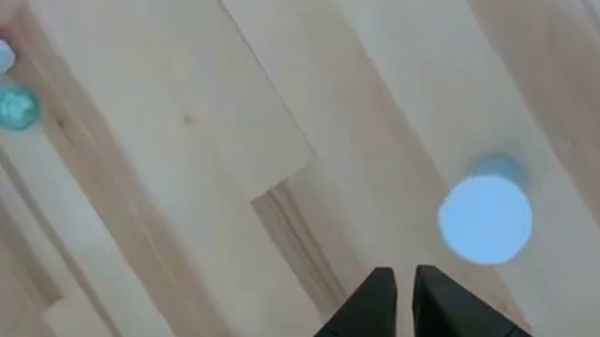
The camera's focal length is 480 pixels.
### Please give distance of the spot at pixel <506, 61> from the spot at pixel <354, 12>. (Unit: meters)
Best guess: 0.064 m.

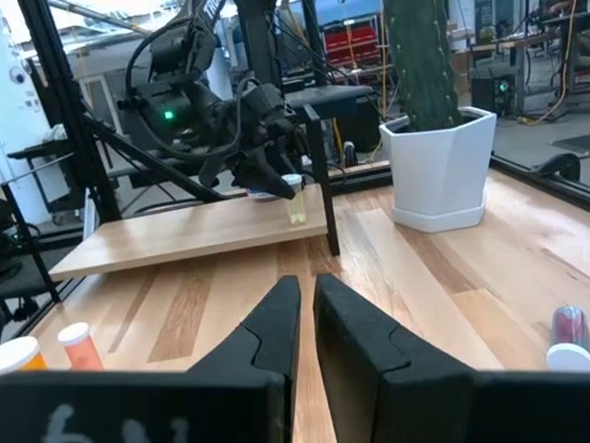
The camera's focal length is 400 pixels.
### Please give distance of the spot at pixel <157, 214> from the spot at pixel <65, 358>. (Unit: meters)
Best guess: 0.335 m.

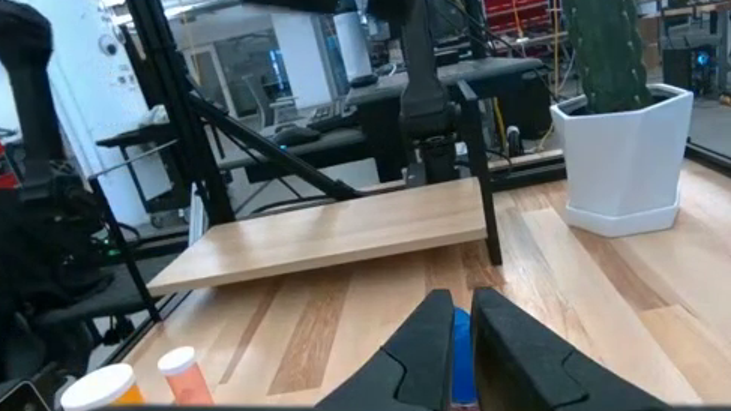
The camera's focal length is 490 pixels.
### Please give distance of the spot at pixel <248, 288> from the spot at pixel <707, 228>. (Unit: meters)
Best guess: 0.555 m.

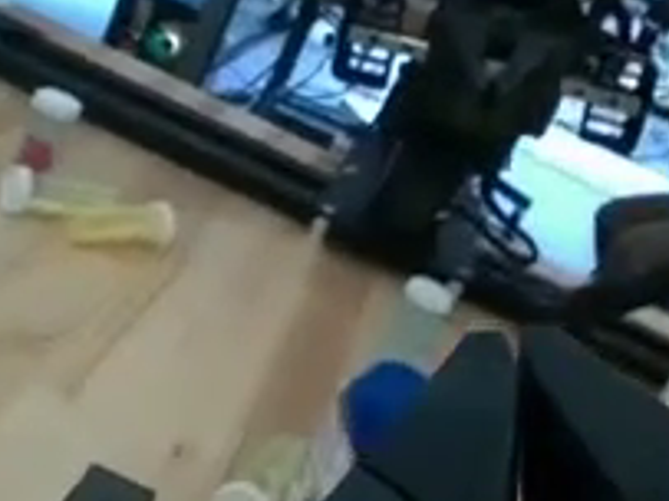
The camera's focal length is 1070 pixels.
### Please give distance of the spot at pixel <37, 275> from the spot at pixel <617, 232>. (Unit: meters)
Best guess: 1.978 m.

